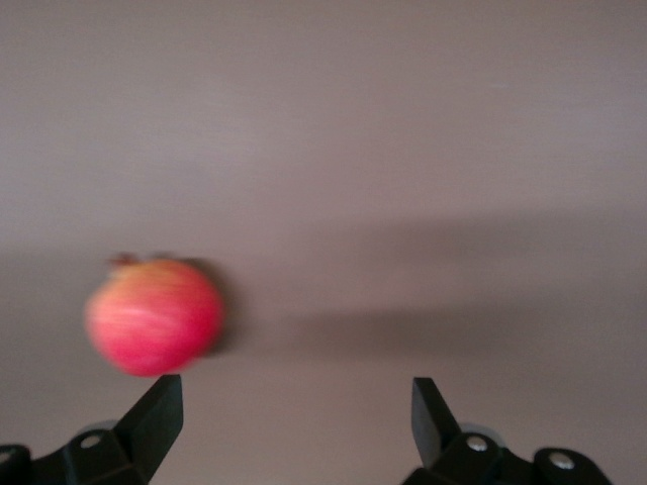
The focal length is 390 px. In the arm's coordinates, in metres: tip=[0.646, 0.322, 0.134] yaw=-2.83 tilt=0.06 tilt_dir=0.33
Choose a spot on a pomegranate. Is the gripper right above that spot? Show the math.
Pomegranate: pixel (154, 318)
Spot straight below the gripper: (320, 301)
Offset right in the picture ≈ -0.096 m
Offset up in the picture ≈ 0.008 m (as if seen from straight overhead; perspective puts the point's pixel below the landing spot)
Picture right, in the arm's axes = (cos(yaw), sin(yaw)) = (cos(-2.83), sin(-2.83)) = (-0.952, -0.307)
Picture up, in the arm's axes = (-sin(yaw), cos(yaw)) = (0.307, -0.952)
Move = offset right · picture right + offset up · picture up = -0.096 · (-0.952, -0.307) + 0.008 · (0.307, -0.952) = (0.094, 0.022) m
Target = tip + move = (0.646, 0.322) + (0.094, 0.022) = (0.740, 0.344) m
Distance to move = √(0.094² + 0.022²) = 0.097 m
Lined up (within 0.02 m)? 0.097 ≥ 0.02, so no
